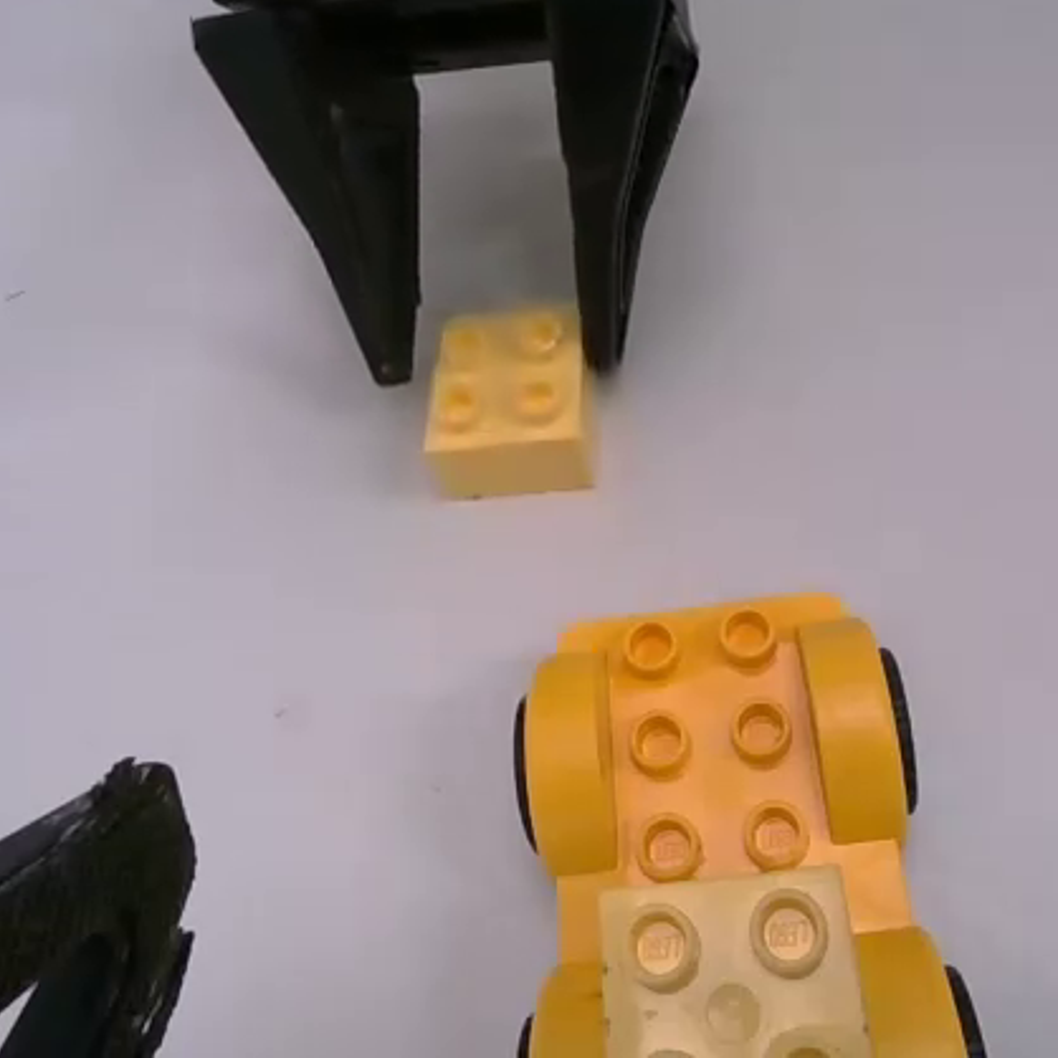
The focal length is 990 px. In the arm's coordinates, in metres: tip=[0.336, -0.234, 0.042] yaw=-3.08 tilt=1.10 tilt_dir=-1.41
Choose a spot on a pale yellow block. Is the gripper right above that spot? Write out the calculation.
Pale yellow block: at (732, 983)
Where the gripper would land: (723, 907)
Offset right in the image ≈ 0.002 m
Offset up in the image ≈ -0.008 m
Image right, in the arm's axes = (cos(yaw), sin(yaw)) = (cos(-3.08), sin(-3.08)) = (-0.998, -0.062)
Image up, in the arm's axes = (-sin(yaw), cos(yaw)) = (0.062, -0.998)
Move = offset right * image right + offset up * image up = 0.002 * (-0.998, -0.062) + (-0.008) * (0.062, -0.998) = (-0.002, 0.008) m
Target = tip + move = (0.336, -0.234) + (-0.002, 0.008) = (0.334, -0.226) m
Distance to move = sqrt((-0.002)^2 + 0.008^2) = 0.008 m
Lined up (within 0.02 m)? 0.008 < 0.02, so yes
